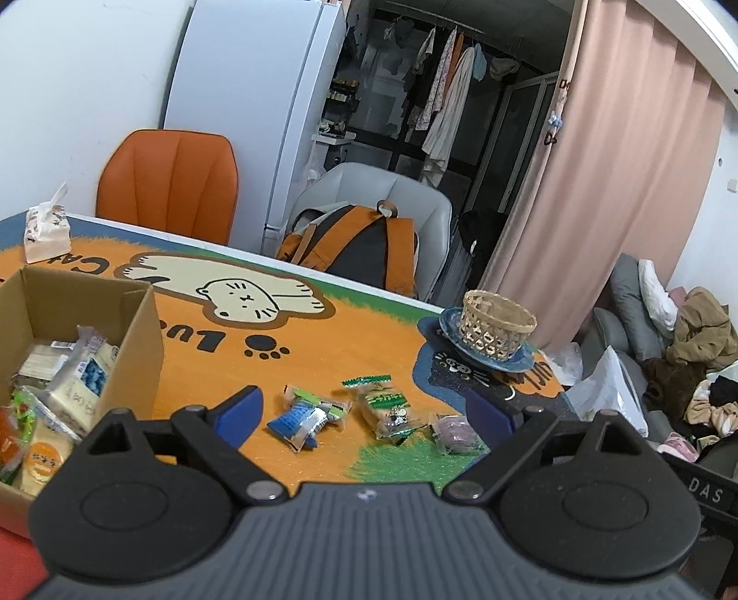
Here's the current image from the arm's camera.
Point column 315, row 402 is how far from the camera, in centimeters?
Estimated at 29.2cm.
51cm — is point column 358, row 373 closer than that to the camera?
yes
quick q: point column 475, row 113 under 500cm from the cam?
yes
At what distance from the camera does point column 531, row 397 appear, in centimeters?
The camera is 43.5cm from point column 531, row 397.
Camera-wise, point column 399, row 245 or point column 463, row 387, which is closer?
That's point column 463, row 387.
